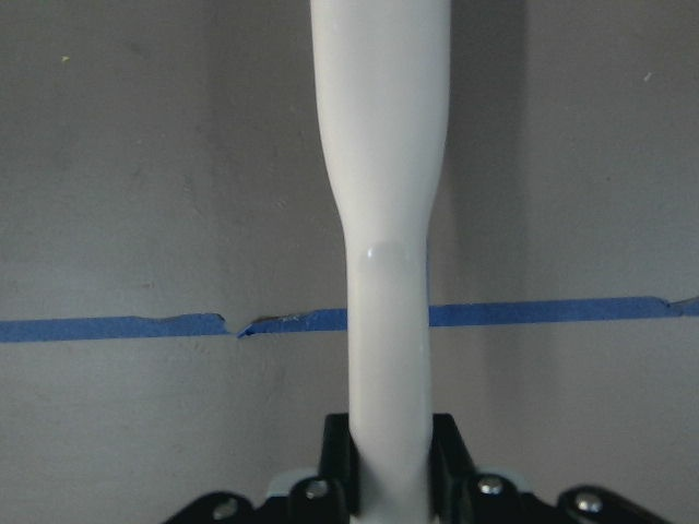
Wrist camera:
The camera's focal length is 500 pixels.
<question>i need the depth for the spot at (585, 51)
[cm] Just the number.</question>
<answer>19.6</answer>
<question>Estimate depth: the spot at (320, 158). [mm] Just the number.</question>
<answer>205</answer>
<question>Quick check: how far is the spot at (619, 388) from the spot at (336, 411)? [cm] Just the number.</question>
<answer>12.7</answer>
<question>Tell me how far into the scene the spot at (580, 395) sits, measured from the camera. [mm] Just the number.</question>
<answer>226</answer>
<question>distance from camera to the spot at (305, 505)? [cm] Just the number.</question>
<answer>10.7</answer>
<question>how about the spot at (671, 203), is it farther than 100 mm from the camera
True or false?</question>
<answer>True</answer>
